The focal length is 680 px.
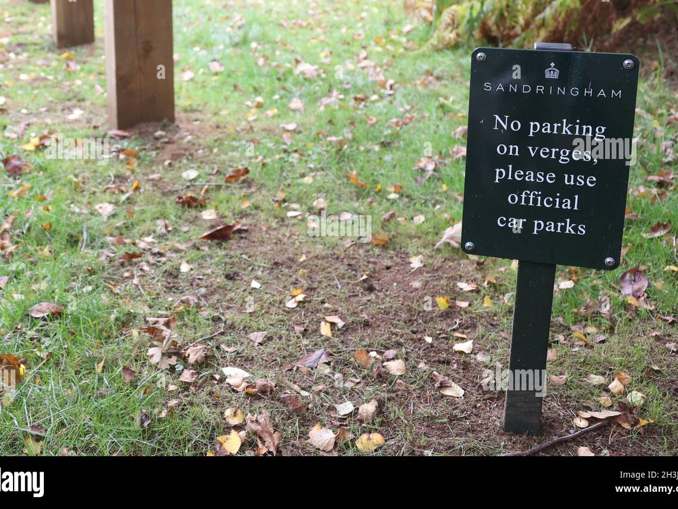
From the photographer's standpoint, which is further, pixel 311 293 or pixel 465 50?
pixel 465 50

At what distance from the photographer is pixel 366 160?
5187 mm

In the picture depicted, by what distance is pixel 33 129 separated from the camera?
5.67m

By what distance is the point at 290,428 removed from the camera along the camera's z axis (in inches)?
111

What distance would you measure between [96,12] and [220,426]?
8242 millimetres

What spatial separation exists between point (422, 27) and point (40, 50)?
4.46 meters

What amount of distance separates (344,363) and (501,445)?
828 mm

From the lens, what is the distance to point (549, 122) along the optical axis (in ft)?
7.96

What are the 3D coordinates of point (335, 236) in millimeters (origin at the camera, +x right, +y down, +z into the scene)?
(-21, -114, 4320)

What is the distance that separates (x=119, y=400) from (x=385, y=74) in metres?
4.94

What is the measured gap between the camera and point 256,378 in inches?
121

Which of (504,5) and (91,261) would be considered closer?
(91,261)

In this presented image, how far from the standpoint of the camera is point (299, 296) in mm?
3701

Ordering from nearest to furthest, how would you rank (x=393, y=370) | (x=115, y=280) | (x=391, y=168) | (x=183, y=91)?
(x=393, y=370) < (x=115, y=280) < (x=391, y=168) < (x=183, y=91)

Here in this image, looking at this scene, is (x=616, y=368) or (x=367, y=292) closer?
(x=616, y=368)

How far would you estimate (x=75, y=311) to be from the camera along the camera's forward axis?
10.9 feet

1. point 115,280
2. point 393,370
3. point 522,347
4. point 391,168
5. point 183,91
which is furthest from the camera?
point 183,91

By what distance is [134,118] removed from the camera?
5802 mm

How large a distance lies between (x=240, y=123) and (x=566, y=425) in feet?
13.5

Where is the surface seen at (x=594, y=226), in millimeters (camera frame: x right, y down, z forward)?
(924, -100, 2472)

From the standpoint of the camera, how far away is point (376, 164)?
512 centimetres

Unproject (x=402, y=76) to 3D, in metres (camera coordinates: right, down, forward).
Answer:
(0.64, -1.78, 6.85)
